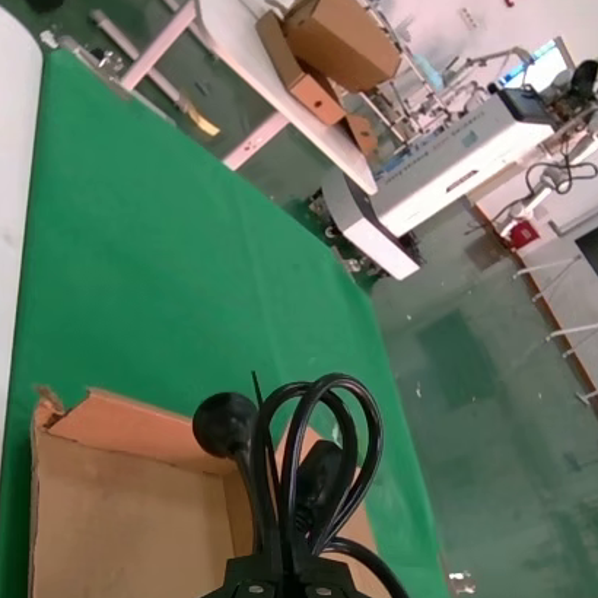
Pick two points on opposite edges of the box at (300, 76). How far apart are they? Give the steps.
Actual size ≈ 29.7 cm
Edges: (256, 20), (336, 122)
Apparent size = √((336 − 256)² + (122 − 20)²) = 130 px
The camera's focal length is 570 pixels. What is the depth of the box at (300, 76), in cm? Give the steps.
Depth = focal length × actual size / apparent size = 570 × 29.7 / 130 = 130.2 cm
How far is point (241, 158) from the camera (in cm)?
134.0
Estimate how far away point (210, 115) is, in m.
2.890
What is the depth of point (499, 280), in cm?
657.2
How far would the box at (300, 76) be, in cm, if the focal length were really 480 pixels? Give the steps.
Depth = focal length × actual size / apparent size = 480 × 29.7 / 130 = 109.7 cm
